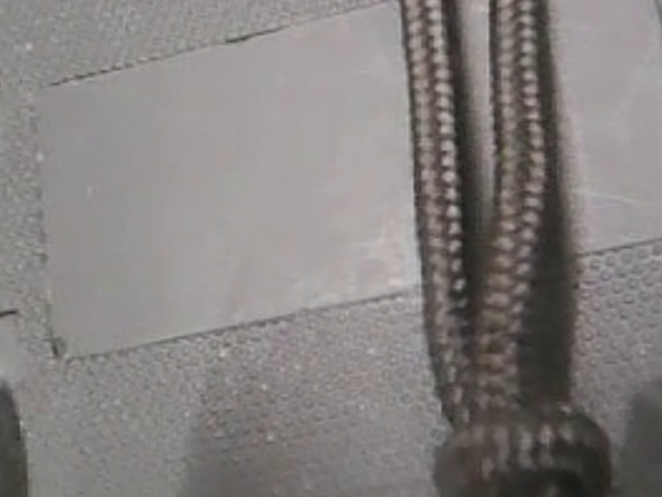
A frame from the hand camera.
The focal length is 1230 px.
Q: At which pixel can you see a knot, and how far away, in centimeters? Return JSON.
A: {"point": [525, 468], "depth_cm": 13.4}
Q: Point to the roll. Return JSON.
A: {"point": null}
